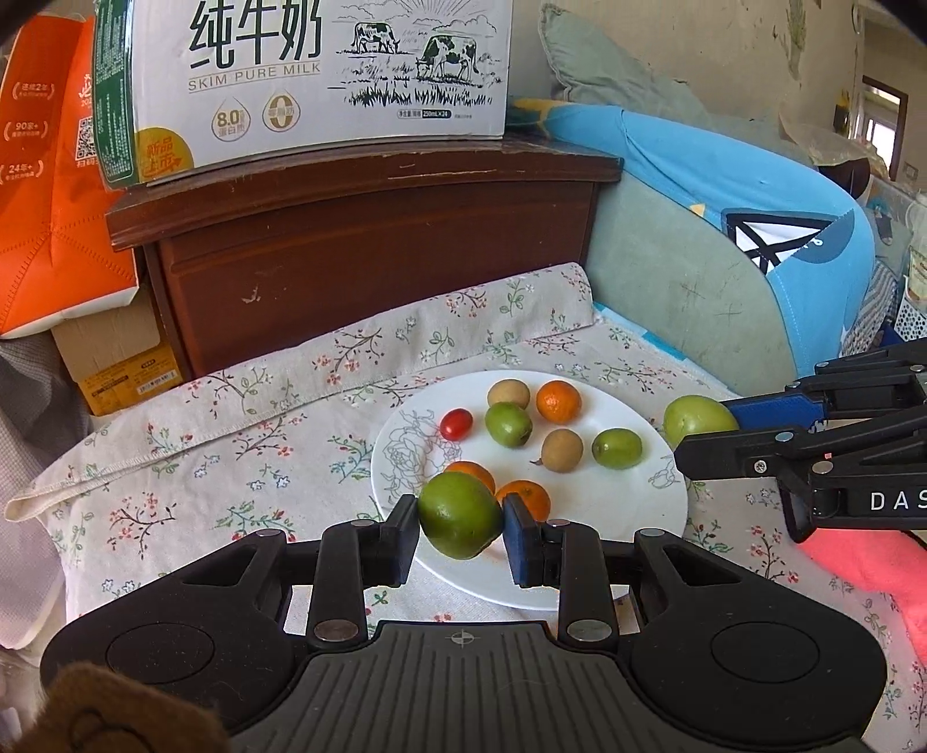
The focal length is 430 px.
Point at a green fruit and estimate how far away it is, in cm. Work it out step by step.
Position in the image: (458, 513)
Endpoints: (429, 480), (486, 547)
Span in pixels = sqrt((486 - 429)^2 + (547 - 480)^2) = 88 px
True span ≈ 3.0 cm
Distance from the camera = focal length * true span / span in pixels = 430 * 3.0 / 88 = 14.7 cm
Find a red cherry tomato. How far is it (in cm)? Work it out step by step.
Position in the image: (455, 427)
Endpoints: (444, 437), (469, 412)
Span in pixels = sqrt((469 - 444)^2 + (437 - 412)^2) = 35 px
True span ≈ 2.4 cm
Distance from the camera = focal length * true span / span in pixels = 430 * 2.4 / 35 = 29.5 cm
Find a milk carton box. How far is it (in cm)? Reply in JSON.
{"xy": [197, 84], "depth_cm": 20.6}
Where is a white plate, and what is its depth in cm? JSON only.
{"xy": [619, 503], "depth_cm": 25.6}
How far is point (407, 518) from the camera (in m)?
0.129
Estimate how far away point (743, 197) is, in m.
0.308
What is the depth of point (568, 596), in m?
0.071
